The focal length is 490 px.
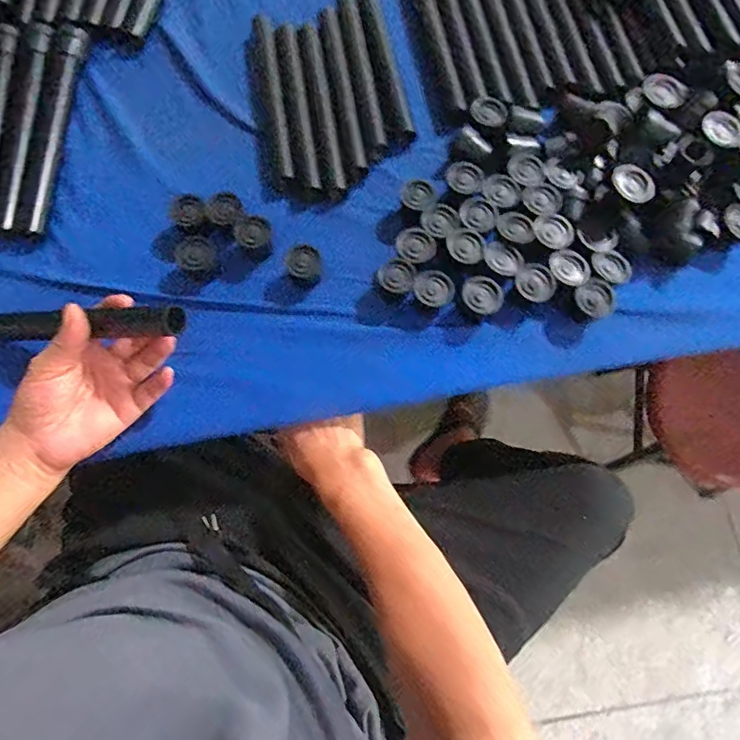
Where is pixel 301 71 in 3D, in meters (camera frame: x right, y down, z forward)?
(-0.074, -0.324, 0.527)

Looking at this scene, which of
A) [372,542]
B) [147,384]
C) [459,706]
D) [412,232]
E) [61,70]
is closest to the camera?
[459,706]

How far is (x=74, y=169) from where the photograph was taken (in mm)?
496

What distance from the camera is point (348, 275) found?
0.471 metres

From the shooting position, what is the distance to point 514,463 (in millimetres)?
564

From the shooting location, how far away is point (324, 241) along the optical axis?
474 millimetres

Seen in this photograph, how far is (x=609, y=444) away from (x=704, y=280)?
2.318 feet

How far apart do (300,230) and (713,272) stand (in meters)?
0.411

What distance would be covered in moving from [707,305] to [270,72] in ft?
1.686

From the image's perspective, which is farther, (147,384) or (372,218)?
(372,218)

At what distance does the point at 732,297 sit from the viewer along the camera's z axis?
471 millimetres

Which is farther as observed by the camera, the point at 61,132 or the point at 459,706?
the point at 61,132

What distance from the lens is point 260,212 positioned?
46.7cm

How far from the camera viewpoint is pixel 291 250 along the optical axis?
467 mm

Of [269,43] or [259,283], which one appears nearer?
[259,283]

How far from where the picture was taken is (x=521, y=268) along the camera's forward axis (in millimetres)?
449

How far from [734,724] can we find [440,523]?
0.899m

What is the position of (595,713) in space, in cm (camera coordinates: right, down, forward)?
(44.6, 67.9, 96.0)

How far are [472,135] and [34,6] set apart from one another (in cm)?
49.9

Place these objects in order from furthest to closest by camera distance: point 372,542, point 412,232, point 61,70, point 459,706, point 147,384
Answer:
point 61,70 → point 412,232 → point 147,384 → point 372,542 → point 459,706

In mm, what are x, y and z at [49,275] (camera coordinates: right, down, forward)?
(-306, -90, 464)

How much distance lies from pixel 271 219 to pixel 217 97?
172 millimetres

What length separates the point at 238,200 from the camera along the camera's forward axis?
46.3 centimetres
